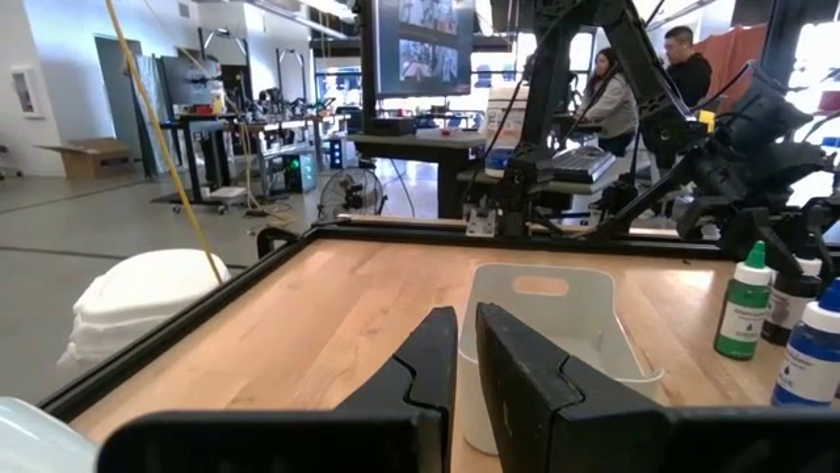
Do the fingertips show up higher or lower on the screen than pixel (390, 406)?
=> In the picture, the fingertips appear higher than pixel (390, 406).
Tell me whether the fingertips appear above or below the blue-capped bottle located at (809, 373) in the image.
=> The fingertips appear above the blue-capped bottle located at (809, 373) in the image.
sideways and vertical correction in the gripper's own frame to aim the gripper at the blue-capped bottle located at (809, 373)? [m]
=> The in-plane displacement from the gripper axis to the blue-capped bottle located at (809, 373) amounts to 0.296 m right and 0.157 m down.
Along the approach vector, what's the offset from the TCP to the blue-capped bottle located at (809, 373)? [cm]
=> The forward distance from the fingertips along the gripper's pointing direction to the blue-capped bottle located at (809, 373) is 18.4 cm.
